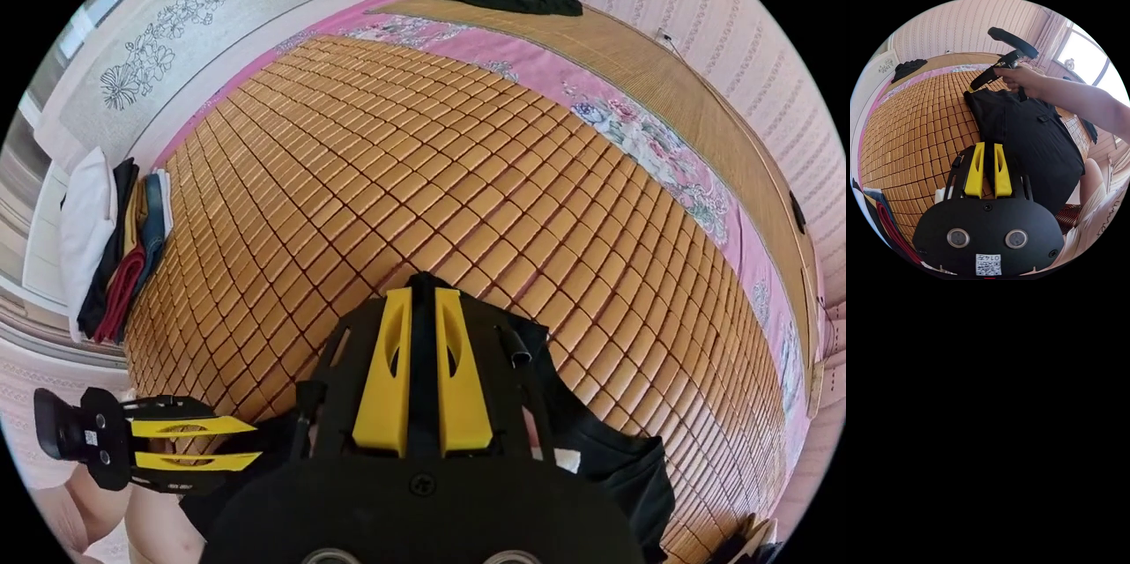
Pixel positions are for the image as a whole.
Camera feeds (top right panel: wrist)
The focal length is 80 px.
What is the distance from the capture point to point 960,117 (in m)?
0.251

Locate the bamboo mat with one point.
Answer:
(914, 122)

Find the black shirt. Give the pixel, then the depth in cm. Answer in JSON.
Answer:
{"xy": [1027, 137], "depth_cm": 27.0}

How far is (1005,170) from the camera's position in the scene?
3.09 inches

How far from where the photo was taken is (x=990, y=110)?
0.282 meters

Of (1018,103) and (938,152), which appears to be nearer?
(938,152)

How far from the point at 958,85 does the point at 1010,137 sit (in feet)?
1.150

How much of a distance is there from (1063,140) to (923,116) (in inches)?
24.27

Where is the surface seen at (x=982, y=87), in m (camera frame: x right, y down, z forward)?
(-0.042, -0.273, 0.349)

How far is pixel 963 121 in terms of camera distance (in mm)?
246

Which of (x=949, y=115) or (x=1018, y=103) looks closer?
(x=949, y=115)

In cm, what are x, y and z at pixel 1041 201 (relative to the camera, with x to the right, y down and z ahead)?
(15.7, 18.2, 18.9)

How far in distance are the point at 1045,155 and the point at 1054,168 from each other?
63 millimetres

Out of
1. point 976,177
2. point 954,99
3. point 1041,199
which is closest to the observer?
point 976,177

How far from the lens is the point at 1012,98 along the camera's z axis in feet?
1.104

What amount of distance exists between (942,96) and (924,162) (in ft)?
0.889

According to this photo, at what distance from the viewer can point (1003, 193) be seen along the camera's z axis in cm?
6.0

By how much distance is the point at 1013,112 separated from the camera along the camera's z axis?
1.007 ft

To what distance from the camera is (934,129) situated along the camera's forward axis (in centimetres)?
21.7
